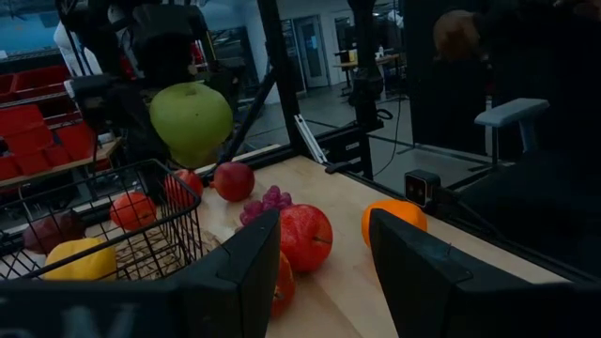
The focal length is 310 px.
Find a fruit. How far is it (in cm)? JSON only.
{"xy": [307, 236], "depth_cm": 35.7}
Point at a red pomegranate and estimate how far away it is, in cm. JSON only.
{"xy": [232, 182], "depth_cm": 60.1}
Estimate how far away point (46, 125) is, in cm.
195.8
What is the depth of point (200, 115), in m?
0.30
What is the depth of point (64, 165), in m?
2.05
